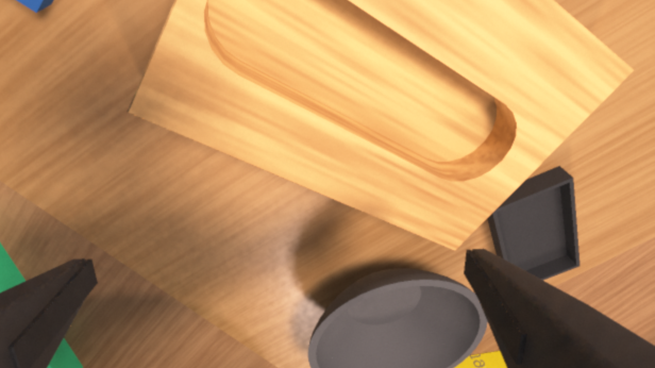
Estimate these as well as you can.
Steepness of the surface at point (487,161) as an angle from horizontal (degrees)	90
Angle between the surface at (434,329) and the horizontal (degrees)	47
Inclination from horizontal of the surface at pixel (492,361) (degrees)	90
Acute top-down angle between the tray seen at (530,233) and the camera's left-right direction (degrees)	67
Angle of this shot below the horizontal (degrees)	53
